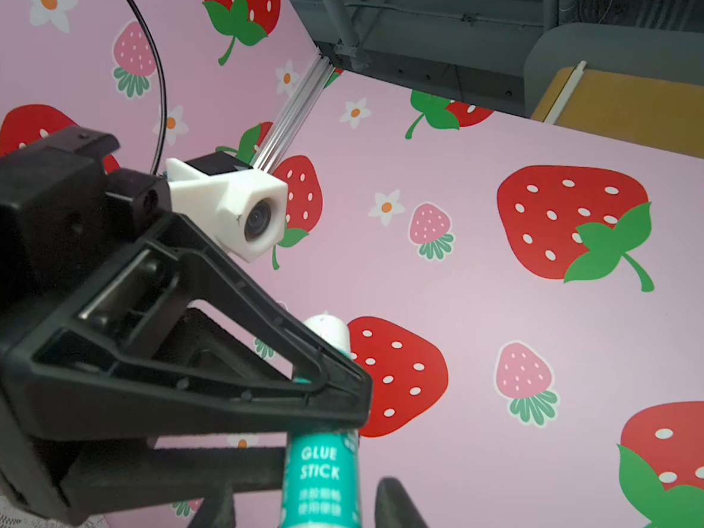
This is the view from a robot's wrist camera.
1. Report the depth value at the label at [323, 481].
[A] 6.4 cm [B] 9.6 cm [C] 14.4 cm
B
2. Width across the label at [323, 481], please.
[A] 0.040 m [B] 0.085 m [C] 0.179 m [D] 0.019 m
D
